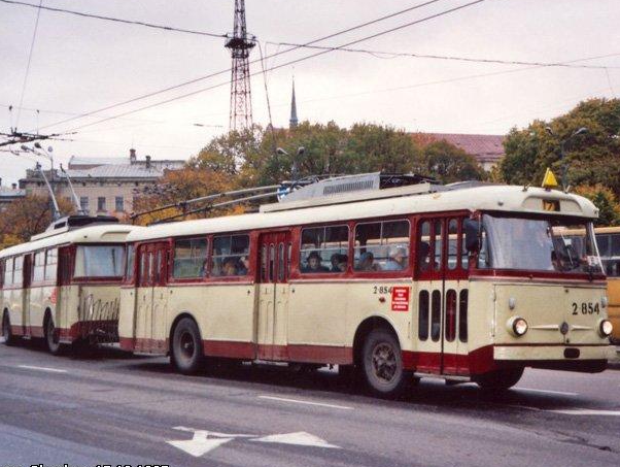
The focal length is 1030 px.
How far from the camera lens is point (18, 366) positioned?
20777mm

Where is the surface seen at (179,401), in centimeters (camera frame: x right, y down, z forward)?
(-173, 223, 1371)

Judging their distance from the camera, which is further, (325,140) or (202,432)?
(325,140)

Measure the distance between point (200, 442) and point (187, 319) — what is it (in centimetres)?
943

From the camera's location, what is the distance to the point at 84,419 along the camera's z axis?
11747 millimetres

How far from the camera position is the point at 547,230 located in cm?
1356

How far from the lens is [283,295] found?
16.6 metres

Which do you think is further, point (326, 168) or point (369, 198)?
point (326, 168)

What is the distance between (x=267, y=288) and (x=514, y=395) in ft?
14.9

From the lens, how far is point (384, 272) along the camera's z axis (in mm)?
14467

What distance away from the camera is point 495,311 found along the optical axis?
1271 centimetres

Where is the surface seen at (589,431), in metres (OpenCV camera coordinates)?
(2.92, 2.07, 10.77)

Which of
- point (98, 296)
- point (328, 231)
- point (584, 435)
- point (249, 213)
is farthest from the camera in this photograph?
point (98, 296)

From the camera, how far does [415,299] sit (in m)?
13.8

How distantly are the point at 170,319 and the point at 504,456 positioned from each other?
1147cm

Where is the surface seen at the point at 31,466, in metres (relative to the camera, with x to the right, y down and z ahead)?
(-2.37, 1.98, 8.75)

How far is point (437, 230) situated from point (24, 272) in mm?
18039

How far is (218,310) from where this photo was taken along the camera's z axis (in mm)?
18206

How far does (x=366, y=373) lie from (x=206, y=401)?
2379mm

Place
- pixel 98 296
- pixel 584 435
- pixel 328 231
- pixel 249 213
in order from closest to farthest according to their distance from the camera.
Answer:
pixel 584 435
pixel 328 231
pixel 249 213
pixel 98 296

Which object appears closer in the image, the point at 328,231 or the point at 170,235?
the point at 328,231

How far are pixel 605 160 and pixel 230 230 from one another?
55615mm

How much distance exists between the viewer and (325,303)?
1555 cm
